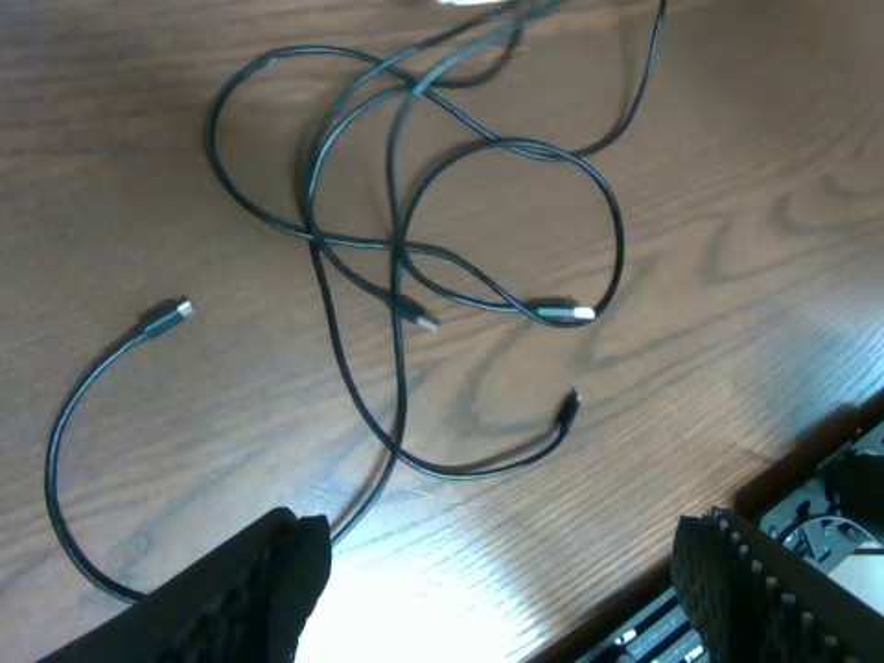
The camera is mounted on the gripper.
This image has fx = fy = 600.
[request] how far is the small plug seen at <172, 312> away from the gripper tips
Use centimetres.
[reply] 29.9 centimetres in a straight line.
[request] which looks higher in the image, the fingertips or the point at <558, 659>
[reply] In the image, the fingertips appear higher than the point at <558, 659>.
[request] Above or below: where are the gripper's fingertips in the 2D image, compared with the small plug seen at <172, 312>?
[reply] The gripper's fingertips appear below the small plug seen at <172, 312> in the 2D image.
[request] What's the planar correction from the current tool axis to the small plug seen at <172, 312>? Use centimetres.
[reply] It's 18.3 centimetres to the left and 6.2 centimetres down.
